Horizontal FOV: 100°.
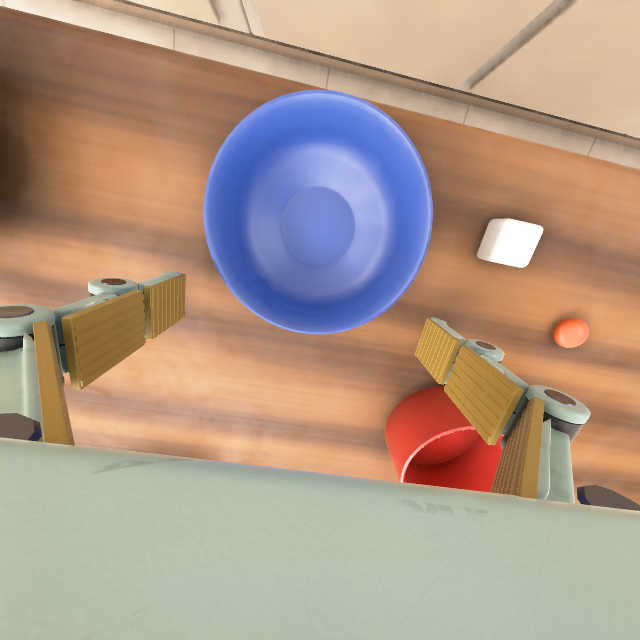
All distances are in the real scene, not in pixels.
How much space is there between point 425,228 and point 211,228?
12.2cm

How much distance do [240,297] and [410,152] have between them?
124 mm

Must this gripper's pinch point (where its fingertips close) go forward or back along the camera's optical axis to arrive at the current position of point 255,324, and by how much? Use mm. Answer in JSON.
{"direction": "forward", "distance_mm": 26}

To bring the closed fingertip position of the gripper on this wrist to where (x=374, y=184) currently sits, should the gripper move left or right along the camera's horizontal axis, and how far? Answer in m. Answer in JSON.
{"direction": "right", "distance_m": 0.045}

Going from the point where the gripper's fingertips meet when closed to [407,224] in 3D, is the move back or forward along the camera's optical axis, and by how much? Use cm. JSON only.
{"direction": "back", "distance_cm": 3.0}

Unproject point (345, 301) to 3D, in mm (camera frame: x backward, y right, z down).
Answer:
(-194, 18, -13)

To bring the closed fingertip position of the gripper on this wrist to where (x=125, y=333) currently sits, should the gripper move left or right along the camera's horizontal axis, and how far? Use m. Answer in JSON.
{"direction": "left", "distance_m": 0.086}

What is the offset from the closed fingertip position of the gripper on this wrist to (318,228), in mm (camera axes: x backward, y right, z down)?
(6, 8, -64)

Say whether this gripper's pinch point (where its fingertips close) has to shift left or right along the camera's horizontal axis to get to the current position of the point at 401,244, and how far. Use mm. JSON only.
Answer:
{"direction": "right", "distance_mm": 63}

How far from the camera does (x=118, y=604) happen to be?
0.018 m

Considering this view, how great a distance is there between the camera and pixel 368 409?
10.24 inches

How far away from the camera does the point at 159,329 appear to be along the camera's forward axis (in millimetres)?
163

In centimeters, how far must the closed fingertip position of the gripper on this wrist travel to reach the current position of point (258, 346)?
6.1

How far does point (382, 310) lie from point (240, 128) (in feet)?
0.411

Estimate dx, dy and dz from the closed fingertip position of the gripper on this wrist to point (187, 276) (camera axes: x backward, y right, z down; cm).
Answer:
(-1.0, -9.5, -3.1)

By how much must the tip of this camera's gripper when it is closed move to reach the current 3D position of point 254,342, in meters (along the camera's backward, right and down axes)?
(-0.032, -0.047, 0.022)

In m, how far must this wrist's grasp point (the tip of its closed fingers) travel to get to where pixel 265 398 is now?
0.102

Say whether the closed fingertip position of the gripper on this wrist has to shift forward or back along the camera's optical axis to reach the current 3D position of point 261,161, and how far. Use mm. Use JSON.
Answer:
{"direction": "back", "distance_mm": 36}

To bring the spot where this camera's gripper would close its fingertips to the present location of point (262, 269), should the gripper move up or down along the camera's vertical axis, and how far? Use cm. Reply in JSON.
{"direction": "up", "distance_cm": 3.3}

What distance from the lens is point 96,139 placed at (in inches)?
6.97
